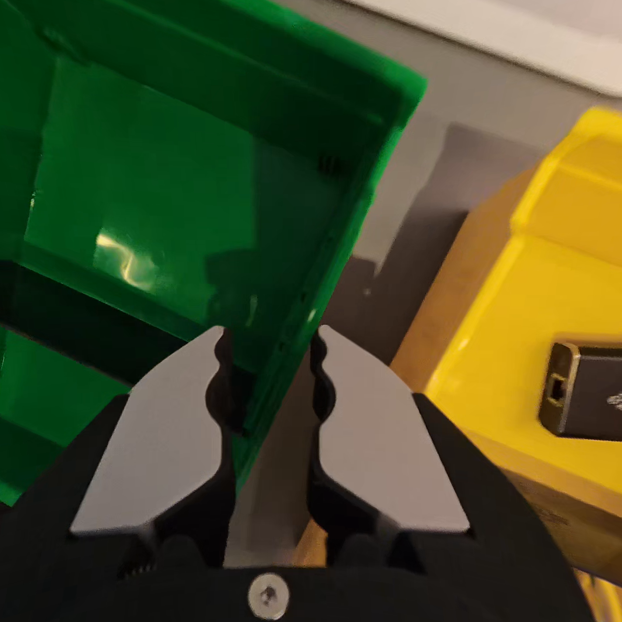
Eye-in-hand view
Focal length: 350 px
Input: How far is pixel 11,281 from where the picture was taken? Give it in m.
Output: About 0.193 m
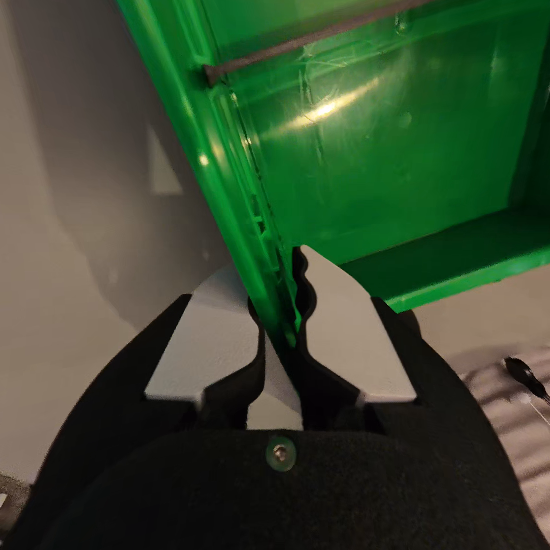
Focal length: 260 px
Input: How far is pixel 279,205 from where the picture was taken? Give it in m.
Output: About 0.170 m
